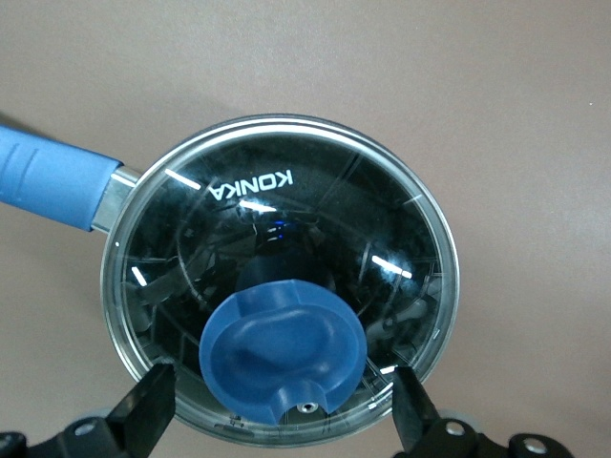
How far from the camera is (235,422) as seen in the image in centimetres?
19.3

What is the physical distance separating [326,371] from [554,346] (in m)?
0.25

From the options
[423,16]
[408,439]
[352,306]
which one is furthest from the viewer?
[423,16]

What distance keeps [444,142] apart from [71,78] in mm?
246

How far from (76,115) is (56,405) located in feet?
0.73

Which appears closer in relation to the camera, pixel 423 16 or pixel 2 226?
pixel 423 16

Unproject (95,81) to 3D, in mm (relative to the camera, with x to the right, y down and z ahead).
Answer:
(-134, -96, 231)

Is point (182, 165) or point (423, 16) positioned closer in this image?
point (182, 165)

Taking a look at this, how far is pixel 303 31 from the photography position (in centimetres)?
23.0

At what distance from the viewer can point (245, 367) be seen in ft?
0.45

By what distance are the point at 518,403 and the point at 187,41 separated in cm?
37.4

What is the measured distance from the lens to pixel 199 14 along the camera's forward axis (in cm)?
22.5

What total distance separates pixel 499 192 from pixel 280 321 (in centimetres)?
20.4

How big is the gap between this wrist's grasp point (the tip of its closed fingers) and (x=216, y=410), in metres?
0.06

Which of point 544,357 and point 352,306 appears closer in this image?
point 352,306

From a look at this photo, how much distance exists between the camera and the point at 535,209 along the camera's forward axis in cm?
26.7

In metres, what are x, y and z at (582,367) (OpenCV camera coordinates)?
(0.227, 0.112, 0.304)

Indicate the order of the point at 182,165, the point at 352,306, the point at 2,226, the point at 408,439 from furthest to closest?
the point at 2,226 → the point at 352,306 → the point at 182,165 → the point at 408,439

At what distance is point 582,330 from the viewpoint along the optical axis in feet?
0.97

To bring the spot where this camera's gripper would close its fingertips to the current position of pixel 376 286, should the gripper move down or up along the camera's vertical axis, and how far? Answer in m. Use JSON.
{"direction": "up", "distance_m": 0.035}

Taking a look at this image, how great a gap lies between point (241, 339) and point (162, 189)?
78mm

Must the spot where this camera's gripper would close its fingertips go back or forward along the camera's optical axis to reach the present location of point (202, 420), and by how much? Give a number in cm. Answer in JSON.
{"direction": "forward", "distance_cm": 2.6}

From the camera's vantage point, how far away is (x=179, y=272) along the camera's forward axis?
7.01 inches

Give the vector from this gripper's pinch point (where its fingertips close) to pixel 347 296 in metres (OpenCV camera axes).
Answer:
(0.030, -0.031, 0.020)

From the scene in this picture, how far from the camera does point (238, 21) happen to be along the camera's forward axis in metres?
0.23

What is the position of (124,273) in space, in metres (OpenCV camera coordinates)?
(-0.088, 0.019, 0.175)

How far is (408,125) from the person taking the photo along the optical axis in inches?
9.76
